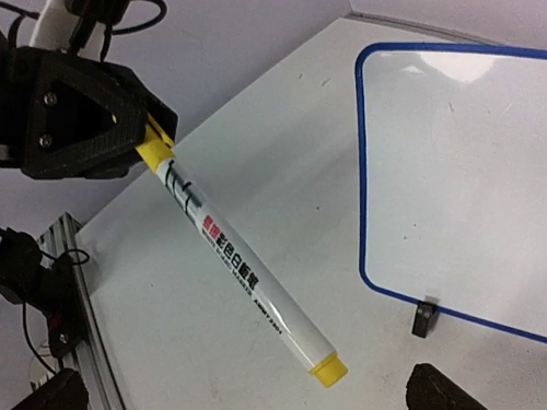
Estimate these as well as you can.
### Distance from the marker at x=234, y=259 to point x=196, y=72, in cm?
61.7 cm

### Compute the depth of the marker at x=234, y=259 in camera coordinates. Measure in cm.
11.7 cm

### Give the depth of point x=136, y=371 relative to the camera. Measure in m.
0.405 m

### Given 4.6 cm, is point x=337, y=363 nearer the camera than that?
No

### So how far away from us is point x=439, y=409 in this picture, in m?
0.077 m

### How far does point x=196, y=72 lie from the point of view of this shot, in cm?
65.9 cm

